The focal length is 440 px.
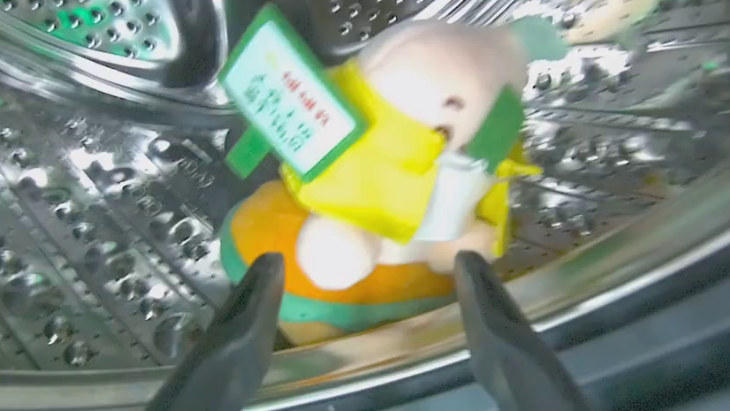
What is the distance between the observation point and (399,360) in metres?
0.146

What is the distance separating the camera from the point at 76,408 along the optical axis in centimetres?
12.7

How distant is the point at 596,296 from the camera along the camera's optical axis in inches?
5.07

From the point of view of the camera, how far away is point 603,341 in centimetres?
12.0

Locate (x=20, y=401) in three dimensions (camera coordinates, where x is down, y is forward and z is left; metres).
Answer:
(0.058, 0.123, 0.102)

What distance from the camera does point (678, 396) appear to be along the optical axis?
0.340 ft

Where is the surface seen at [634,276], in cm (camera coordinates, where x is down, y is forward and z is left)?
(2.1, 12.5, -8.1)

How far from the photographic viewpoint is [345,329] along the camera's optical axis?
6.35 inches

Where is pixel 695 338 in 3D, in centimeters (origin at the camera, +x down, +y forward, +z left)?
(3.4, 10.6, -8.6)

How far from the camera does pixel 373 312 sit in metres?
0.161

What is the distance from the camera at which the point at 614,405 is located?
11.2 centimetres

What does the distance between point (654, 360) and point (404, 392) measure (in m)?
0.074

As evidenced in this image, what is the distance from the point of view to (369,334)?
15.8 centimetres
